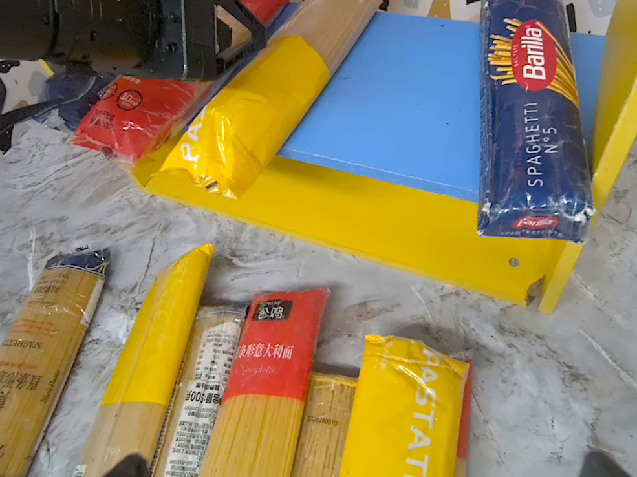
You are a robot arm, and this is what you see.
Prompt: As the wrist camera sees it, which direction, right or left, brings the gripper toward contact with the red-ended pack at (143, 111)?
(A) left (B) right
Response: A

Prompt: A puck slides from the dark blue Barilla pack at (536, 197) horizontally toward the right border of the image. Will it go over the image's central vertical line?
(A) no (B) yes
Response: A

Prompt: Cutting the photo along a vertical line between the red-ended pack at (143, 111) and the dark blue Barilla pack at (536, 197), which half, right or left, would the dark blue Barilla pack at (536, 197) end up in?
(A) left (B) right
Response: B

